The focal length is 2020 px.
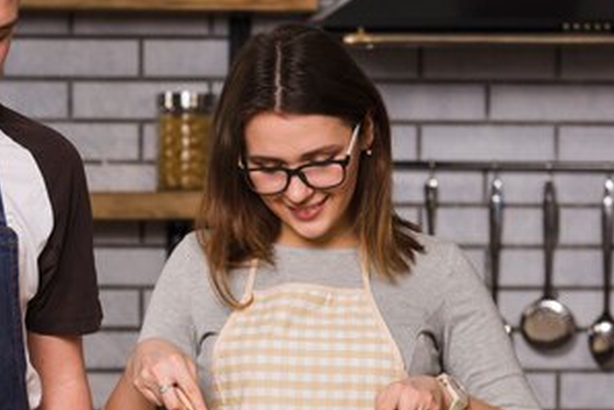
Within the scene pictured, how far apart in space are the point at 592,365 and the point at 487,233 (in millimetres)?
435

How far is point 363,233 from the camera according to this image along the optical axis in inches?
124

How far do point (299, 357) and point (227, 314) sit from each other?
137 mm

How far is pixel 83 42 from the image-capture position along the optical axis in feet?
16.9

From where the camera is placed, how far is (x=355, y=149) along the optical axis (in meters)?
3.08

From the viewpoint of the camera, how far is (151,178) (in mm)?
5186

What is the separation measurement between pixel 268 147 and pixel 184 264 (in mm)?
285

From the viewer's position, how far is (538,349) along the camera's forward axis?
17.0 ft

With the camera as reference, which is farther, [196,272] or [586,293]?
[586,293]

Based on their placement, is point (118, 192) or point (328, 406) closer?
point (328, 406)

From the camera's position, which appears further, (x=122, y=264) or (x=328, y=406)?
(x=122, y=264)

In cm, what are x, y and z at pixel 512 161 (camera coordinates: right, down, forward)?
(53, -11, 521)

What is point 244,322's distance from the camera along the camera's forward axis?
3.16 metres

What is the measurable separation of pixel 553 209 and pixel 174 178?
3.25ft

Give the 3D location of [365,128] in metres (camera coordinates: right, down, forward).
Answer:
(0.09, -0.12, 3.12)

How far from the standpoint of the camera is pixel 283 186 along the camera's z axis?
3026mm

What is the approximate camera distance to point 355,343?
3.14 meters

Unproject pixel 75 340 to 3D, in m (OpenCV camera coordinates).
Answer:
(-0.37, 0.21, 3.17)

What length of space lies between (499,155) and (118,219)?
100cm

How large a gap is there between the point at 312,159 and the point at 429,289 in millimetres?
298

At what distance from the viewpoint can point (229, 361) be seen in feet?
10.3
